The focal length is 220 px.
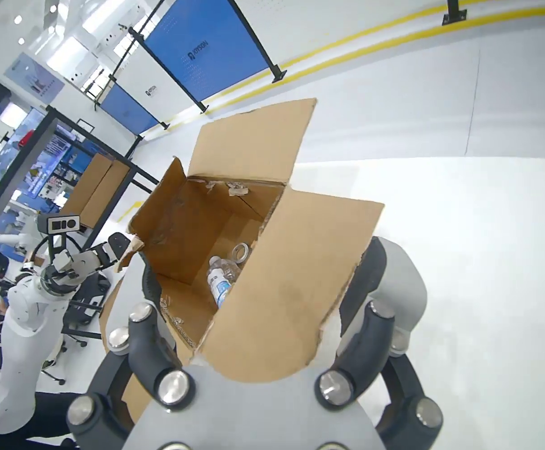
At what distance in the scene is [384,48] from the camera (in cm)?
154.3

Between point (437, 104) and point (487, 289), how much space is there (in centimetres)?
125.4

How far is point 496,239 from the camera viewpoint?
0.26 meters

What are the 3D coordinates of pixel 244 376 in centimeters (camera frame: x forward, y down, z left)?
(20.7, 15.2, 2.8)

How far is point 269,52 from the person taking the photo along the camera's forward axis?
2.07 metres

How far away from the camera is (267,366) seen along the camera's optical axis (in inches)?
7.80

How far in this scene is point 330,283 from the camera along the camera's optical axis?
0.19 metres

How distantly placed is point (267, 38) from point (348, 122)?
1.30m

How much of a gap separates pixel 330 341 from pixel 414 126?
4.052ft

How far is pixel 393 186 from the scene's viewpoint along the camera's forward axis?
0.37 metres

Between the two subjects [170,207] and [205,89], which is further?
[205,89]

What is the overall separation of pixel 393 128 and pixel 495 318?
121.3 cm

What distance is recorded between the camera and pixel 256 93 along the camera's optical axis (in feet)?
7.85

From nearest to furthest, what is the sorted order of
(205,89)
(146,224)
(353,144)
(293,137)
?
1. (293,137)
2. (146,224)
3. (353,144)
4. (205,89)

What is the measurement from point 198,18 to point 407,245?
8.926ft

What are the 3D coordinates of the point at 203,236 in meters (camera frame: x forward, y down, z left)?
(0.542, 0.039, 0.174)

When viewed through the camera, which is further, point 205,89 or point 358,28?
point 205,89

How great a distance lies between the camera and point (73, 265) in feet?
1.20

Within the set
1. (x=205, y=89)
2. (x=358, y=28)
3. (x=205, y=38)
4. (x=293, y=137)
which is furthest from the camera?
(x=205, y=89)

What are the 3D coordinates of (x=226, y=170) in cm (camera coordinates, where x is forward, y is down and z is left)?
(37.2, -8.6, 7.9)

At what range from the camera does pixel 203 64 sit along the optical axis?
2450mm

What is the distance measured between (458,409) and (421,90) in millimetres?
1509
